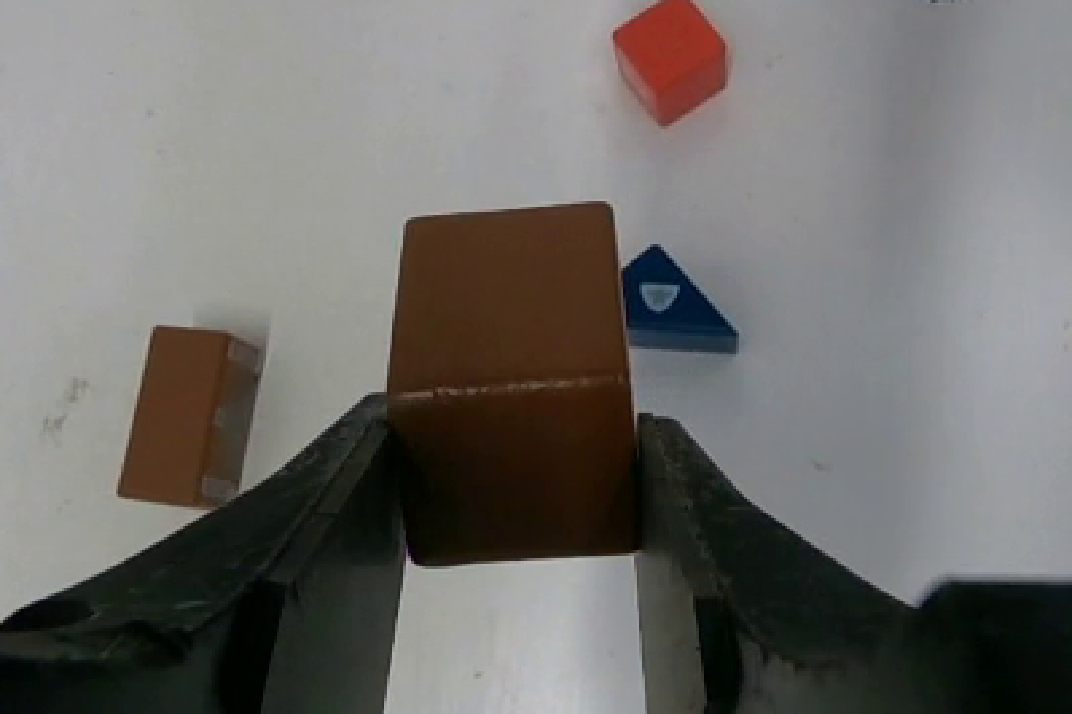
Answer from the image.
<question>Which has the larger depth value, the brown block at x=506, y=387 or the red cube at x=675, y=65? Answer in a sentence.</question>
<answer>Out of the brown block at x=506, y=387 and the red cube at x=675, y=65, the one further from the camera is the red cube.</answer>
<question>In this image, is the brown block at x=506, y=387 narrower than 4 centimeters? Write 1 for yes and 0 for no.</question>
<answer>1</answer>
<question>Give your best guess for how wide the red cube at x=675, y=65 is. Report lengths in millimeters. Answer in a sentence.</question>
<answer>To grasp the red cube at x=675, y=65, the gripper must open about 33 millimeters.</answer>
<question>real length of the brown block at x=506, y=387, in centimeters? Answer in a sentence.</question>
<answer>At its longest, the brown block at x=506, y=387 measures roughly 4.7 centimeters.</answer>
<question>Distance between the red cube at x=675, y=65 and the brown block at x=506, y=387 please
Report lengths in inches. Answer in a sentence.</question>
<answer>Between the red cube at x=675, y=65 and the brown block at x=506, y=387, the distance is 10.0 inches.</answer>
